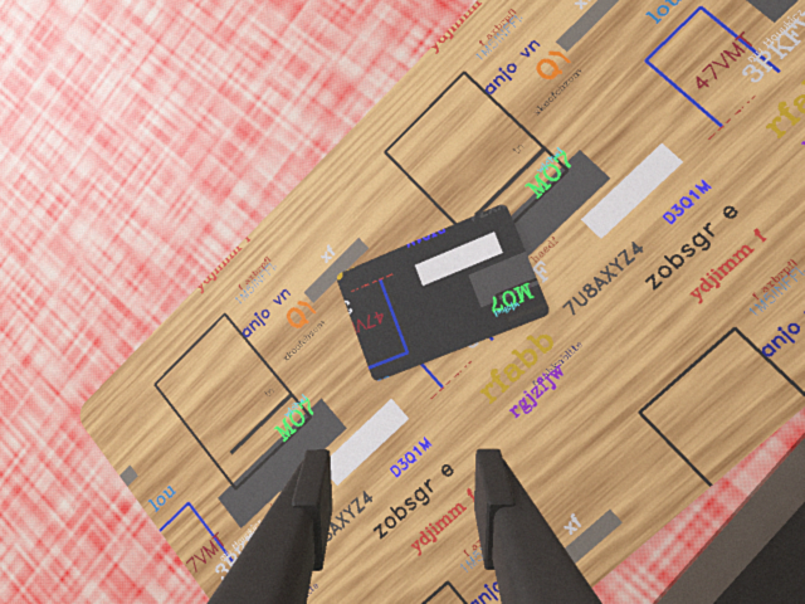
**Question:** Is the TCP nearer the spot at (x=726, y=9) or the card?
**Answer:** card

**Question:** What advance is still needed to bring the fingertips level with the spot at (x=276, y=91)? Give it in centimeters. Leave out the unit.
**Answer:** 21.2

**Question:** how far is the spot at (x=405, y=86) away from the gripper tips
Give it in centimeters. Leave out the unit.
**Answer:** 21.4

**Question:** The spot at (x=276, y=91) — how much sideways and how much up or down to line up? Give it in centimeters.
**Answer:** 6.3 left, then 8.4 up

